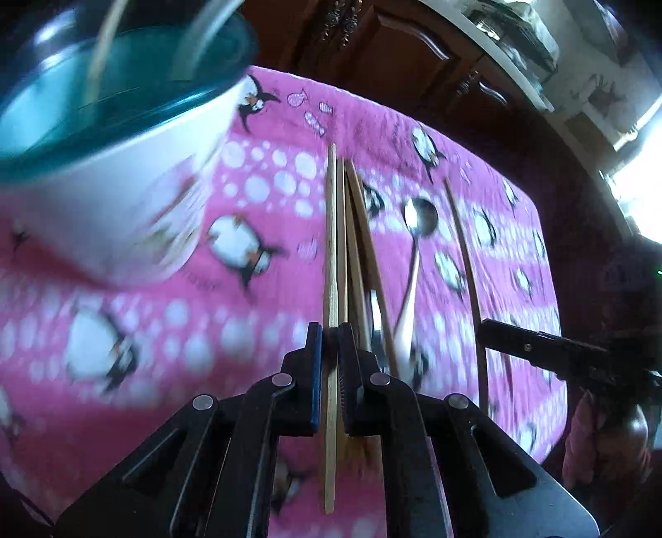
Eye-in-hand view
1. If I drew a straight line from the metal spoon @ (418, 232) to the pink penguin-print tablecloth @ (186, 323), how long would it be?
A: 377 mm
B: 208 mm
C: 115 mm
B
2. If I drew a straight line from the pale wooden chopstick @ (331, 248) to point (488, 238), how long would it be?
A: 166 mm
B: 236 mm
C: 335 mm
B
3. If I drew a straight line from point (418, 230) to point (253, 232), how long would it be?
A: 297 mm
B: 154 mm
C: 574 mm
B
